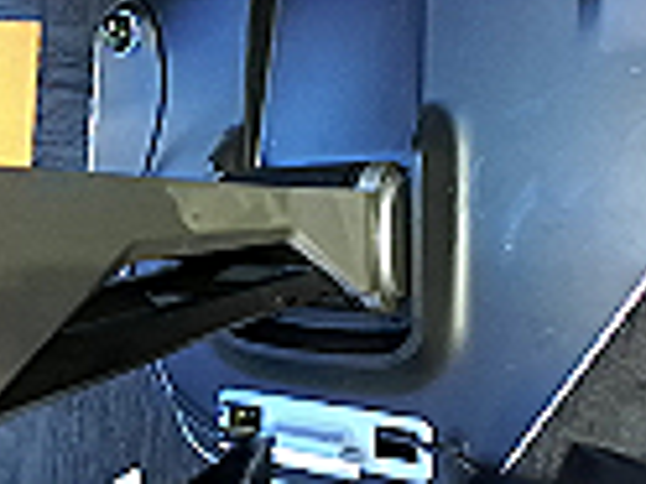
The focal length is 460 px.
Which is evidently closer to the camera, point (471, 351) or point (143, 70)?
point (471, 351)

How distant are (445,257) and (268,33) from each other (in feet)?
1.09

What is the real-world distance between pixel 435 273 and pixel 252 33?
0.34 m

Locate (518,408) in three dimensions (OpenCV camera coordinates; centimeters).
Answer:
(16.5, 14.1, 37.5)

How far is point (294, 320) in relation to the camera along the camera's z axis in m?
0.48

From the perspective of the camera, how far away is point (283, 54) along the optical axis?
1.720ft

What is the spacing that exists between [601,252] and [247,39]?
417 millimetres

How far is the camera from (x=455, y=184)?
0.40 m

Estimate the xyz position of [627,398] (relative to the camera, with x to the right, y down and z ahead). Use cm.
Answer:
(41.2, 21.1, 59.3)

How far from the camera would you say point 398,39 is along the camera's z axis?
471 millimetres

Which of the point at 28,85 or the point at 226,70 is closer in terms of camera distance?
the point at 226,70

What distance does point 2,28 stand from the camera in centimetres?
103.5

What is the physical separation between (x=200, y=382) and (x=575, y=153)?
1.446 ft

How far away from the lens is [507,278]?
0.38 m

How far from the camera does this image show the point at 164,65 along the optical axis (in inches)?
21.93

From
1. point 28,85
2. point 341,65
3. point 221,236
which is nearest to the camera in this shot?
point 221,236

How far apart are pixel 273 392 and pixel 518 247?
11.10 inches

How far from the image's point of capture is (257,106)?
51.7cm

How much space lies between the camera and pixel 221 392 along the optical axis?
1.637ft

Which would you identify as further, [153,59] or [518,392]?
[153,59]

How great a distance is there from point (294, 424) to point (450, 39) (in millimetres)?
402

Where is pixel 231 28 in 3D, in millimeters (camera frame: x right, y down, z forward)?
(-102, -242, 518)

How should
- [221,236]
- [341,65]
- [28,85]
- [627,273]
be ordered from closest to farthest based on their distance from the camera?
[221,236]
[627,273]
[341,65]
[28,85]
